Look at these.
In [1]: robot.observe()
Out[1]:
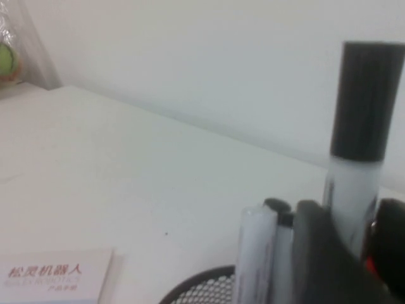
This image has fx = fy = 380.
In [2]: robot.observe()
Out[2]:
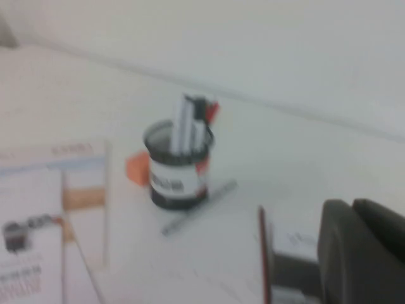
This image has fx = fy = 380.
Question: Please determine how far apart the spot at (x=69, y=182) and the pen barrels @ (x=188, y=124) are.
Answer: Estimated: 22.5 cm.

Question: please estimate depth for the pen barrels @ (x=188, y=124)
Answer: The depth is 49.8 cm.

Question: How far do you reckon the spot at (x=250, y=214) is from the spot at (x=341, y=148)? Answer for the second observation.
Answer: approx 25.0 cm

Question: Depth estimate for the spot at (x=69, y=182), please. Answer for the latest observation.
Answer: Roughly 59.5 cm.

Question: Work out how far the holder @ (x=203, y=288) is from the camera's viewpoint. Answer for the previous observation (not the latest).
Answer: Around 21.2 cm.

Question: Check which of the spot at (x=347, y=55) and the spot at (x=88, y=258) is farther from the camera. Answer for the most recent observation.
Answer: The spot at (x=347, y=55) is the farther one.

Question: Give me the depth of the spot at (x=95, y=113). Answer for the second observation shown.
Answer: The spot at (x=95, y=113) sits about 79.2 cm away.

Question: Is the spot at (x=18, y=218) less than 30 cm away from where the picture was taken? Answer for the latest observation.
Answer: no

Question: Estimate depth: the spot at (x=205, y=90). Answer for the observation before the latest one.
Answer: Approximately 62.5 cm.

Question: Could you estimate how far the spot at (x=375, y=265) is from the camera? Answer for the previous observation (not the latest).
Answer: 11.3 cm, roughly.

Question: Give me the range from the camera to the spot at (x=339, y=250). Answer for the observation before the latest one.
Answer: 8.3 cm from the camera.

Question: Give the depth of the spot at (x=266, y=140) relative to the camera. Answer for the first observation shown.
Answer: The camera is 58.2 cm from the spot at (x=266, y=140).

